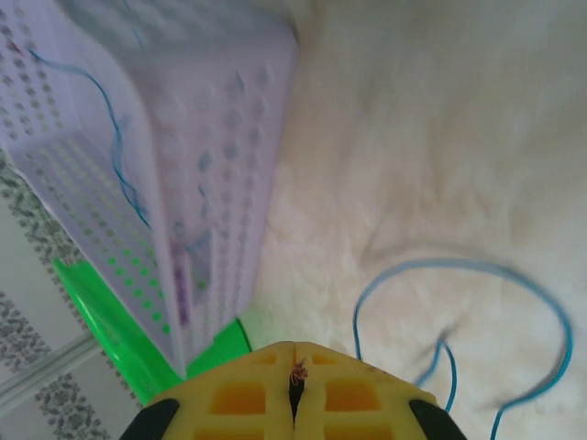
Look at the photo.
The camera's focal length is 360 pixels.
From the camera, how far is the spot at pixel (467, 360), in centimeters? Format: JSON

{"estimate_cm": 17.4}

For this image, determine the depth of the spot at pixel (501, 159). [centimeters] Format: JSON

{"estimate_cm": 12.1}

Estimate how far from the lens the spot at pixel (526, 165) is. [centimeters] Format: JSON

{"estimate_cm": 11.6}

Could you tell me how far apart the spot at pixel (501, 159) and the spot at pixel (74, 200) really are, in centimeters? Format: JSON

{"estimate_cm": 38.5}

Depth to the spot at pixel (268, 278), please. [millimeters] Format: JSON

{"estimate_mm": 279}

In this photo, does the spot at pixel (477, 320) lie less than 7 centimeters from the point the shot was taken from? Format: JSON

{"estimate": false}

